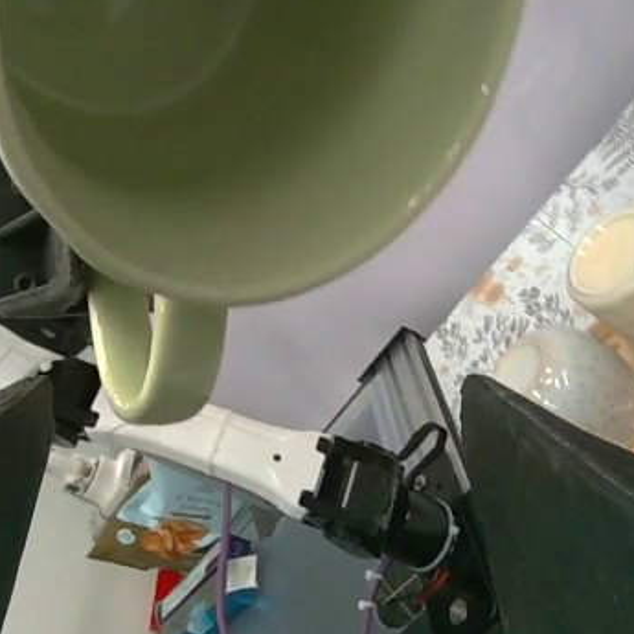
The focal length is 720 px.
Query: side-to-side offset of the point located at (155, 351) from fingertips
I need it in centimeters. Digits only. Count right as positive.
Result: -1.8
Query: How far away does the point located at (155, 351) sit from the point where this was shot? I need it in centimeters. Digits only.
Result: 13.3
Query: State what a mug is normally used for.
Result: Drinking hot drinks
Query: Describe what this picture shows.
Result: A green mug is seen close up from a gripper camera, with a white and black robot arm, some colourful packets and other crockery on a floral surface in the background.
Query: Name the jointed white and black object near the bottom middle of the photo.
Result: A robot arm
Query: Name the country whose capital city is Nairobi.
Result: Nairobi is the capital of Kenya.
